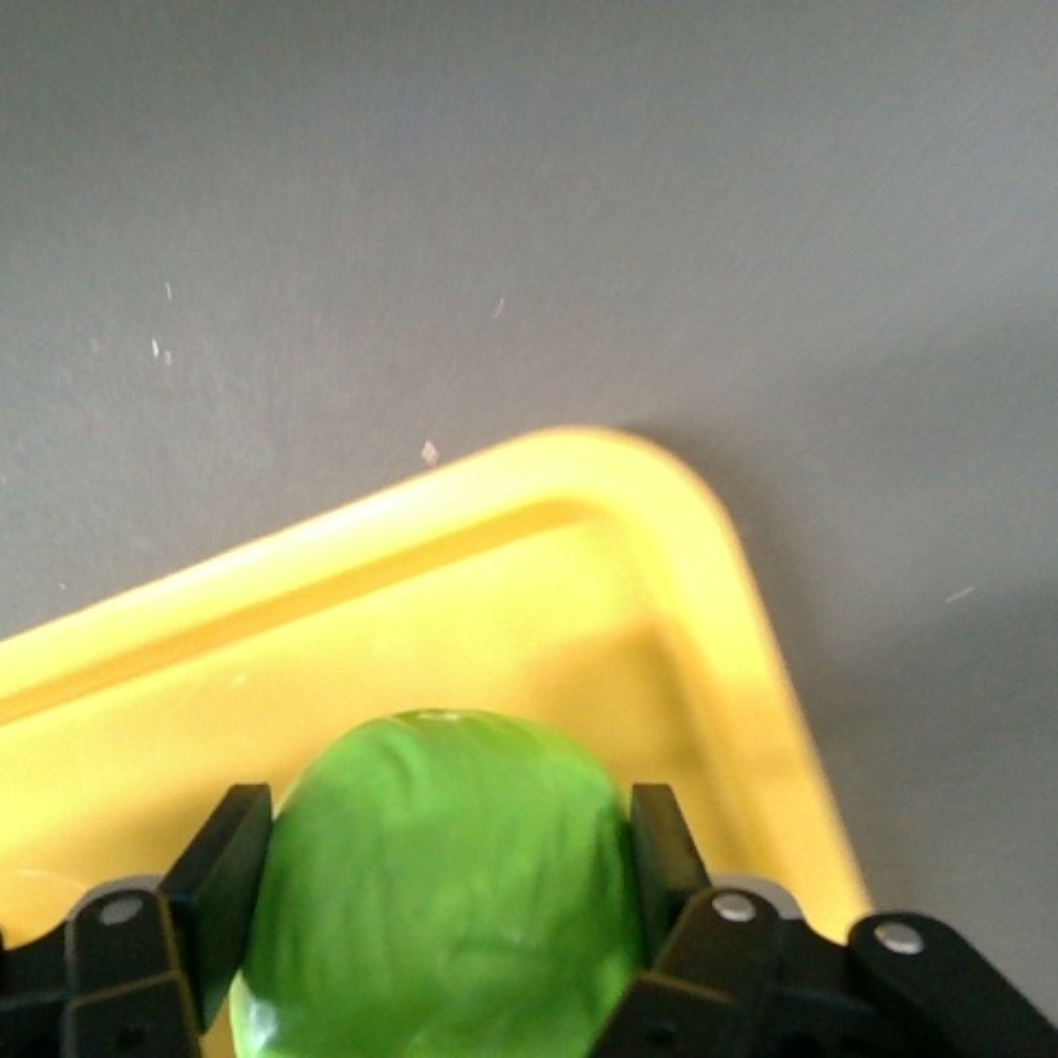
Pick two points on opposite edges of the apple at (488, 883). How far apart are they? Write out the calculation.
True span ≈ 6.0 cm
Edge pixels: (263, 883), (635, 883)
Apparent span = 635 - 263 = 372 px
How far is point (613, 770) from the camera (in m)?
0.227
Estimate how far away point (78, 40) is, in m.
0.220
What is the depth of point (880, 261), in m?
0.197
